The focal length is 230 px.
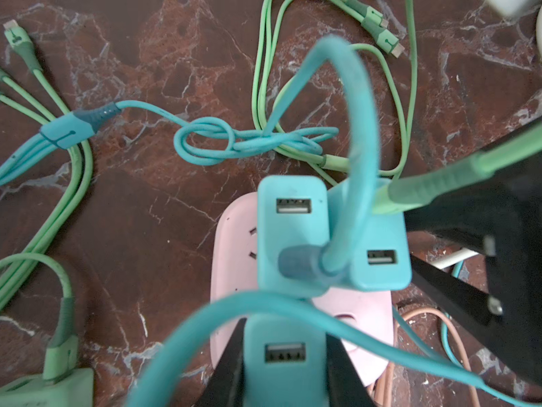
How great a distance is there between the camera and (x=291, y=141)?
5.55 inches

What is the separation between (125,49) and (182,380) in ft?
0.69

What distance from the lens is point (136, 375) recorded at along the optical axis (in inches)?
5.69

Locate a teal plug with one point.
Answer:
(285, 376)

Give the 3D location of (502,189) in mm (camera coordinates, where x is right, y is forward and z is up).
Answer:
(63, 57, 4)

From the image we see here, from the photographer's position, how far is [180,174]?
0.524 feet

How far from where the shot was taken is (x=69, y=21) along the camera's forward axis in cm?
16.9

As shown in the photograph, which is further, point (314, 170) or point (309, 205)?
point (314, 170)

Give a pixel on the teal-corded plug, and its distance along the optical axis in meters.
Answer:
(293, 229), 0.078 meters

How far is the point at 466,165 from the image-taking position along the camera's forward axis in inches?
2.24

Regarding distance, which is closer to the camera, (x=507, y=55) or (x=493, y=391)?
(x=493, y=391)

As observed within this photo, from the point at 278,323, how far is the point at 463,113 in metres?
0.21

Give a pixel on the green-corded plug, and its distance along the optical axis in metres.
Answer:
(378, 247), 0.077 metres

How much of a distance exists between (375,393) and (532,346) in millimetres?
107

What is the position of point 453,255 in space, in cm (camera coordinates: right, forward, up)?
(13.6, 15.9, -3.6)

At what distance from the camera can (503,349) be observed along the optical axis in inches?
2.84

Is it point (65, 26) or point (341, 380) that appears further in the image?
point (65, 26)

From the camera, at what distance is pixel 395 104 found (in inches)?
6.85

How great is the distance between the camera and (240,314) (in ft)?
0.27

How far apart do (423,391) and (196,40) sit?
284mm

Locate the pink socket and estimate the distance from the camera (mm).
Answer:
(232, 253), 121 mm
